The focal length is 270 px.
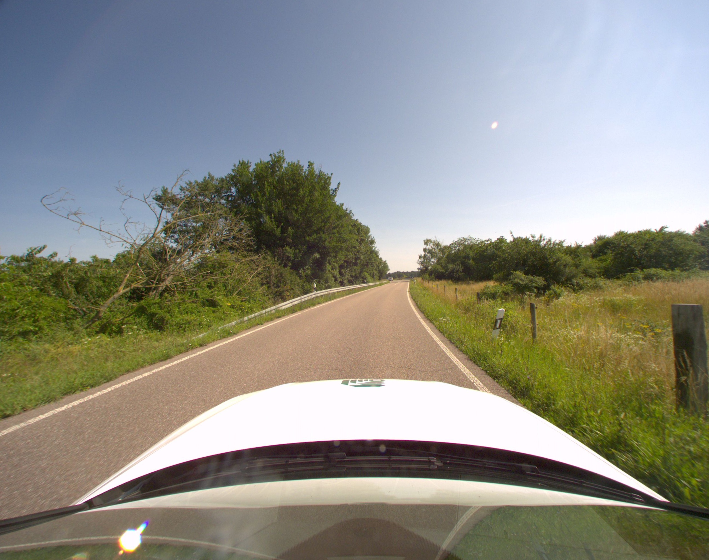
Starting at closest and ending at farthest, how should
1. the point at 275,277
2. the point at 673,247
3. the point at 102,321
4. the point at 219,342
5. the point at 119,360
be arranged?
the point at 119,360
the point at 219,342
the point at 102,321
the point at 275,277
the point at 673,247

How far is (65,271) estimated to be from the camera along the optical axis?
9.35 meters

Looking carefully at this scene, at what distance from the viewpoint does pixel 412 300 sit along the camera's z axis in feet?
58.9

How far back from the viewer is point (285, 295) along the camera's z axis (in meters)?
18.6

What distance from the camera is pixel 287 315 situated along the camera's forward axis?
36.6 ft

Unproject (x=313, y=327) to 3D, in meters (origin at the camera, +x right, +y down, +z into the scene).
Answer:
(-1.45, 1.53, 8.35)

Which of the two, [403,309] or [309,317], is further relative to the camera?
[403,309]

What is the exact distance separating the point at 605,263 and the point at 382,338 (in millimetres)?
48791

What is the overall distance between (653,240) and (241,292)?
44083 mm

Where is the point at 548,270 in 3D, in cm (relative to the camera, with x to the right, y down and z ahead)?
(1583, -64, 2228)

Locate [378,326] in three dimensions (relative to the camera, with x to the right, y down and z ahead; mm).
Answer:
(591, 1498, 8328)

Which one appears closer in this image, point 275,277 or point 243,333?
point 243,333

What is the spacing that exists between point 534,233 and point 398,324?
21.4 m

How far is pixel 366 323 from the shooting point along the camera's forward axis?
29.1 feet

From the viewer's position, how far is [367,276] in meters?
56.8

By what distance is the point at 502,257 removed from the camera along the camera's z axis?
2510 centimetres

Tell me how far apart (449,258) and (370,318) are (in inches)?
2889

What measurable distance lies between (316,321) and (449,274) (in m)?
63.0

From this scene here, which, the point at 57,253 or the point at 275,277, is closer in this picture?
the point at 57,253

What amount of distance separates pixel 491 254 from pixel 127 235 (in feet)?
179

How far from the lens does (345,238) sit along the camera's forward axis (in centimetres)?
2337

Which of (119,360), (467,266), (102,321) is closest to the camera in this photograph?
(119,360)

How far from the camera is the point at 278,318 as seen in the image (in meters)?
10.3
